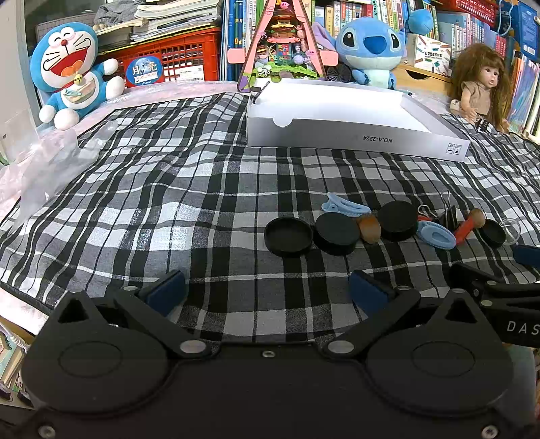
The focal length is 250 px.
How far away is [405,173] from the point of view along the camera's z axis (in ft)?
0.79

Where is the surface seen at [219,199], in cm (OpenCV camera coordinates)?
(-4.1, -1.1, 20.6)

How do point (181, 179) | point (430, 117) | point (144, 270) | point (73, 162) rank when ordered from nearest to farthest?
1. point (144, 270)
2. point (181, 179)
3. point (73, 162)
4. point (430, 117)

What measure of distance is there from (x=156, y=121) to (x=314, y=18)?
0.45m

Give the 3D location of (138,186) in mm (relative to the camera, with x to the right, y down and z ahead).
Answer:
(-119, -24, 209)

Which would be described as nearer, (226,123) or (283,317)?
(283,317)

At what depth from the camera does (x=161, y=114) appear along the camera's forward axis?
1.192 feet

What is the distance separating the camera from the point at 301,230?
17.5cm

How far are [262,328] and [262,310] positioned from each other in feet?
0.04

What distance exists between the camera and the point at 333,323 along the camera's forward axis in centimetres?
12.9

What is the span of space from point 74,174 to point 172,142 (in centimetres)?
13.3

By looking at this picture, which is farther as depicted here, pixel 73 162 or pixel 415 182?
pixel 73 162

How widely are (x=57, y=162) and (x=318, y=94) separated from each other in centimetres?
44.0

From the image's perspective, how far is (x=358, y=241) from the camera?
175 mm

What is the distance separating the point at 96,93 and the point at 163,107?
0.742 feet

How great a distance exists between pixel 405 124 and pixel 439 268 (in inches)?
11.34

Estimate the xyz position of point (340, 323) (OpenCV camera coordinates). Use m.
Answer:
(0.041, 0.062, 0.128)

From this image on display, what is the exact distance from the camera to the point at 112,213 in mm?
188

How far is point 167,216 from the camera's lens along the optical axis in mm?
181

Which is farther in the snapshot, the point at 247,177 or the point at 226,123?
the point at 226,123

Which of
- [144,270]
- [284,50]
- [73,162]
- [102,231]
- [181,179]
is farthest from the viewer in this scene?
[284,50]

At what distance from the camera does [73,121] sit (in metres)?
0.38

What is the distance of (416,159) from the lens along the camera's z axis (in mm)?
263
